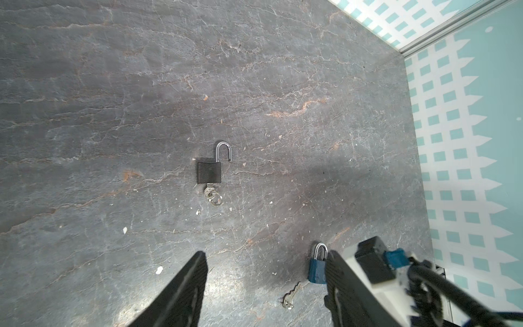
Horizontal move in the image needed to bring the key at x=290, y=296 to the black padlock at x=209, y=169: left.
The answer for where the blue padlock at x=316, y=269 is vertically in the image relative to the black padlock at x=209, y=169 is down.
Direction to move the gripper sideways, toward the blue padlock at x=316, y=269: right.
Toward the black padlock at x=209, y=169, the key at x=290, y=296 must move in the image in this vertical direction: up.
